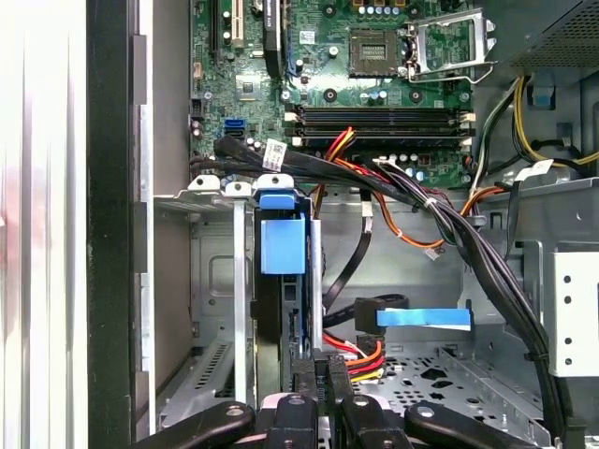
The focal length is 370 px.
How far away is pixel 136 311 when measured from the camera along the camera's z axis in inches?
6.48

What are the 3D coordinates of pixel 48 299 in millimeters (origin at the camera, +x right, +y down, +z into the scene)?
(-224, 64, 330)

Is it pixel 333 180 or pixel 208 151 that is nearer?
pixel 333 180

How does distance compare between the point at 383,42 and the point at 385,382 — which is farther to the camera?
the point at 383,42

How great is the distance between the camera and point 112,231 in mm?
160

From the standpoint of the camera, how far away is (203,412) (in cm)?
10.3

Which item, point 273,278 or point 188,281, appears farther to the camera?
point 188,281

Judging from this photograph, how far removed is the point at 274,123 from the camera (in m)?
0.318

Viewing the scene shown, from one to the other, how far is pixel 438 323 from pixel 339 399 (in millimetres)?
51

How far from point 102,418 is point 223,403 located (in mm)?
88

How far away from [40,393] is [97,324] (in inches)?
9.74

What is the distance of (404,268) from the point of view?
1.113ft

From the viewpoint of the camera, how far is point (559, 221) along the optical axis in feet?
0.724

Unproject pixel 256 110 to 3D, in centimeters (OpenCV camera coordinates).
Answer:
(-3.5, -10.1, 31.9)

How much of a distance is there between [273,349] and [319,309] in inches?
1.19

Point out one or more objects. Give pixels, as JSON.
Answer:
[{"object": "disk wire", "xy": [365, 351]}]

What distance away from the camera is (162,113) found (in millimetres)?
244

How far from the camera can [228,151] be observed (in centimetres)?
26.7
